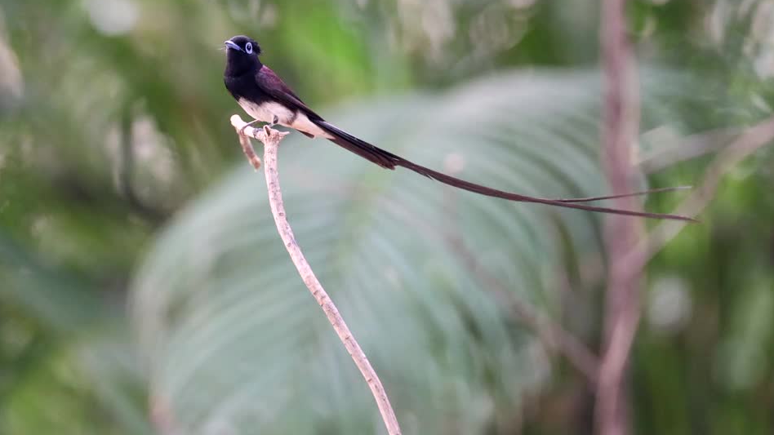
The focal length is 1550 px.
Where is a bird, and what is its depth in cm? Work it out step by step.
Location: (307, 122)
Edge pixels: (224, 77), (691, 219)
Size in pixels = sqrt((691 - 224)**2 + (219 - 77)**2) = 488 px
Real size ~ 38.0 cm
Depth = focal length * real size / size in pixels = 1550 * 38.0 / 488 = 120.7 cm
